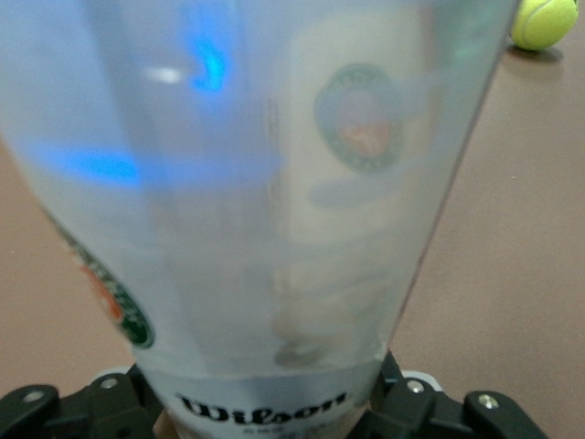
Say whether the tube seen at x=274, y=412 is less than 20 centimeters from the pincer tips. Write 1 for yes and 0 for no. Answer: 1
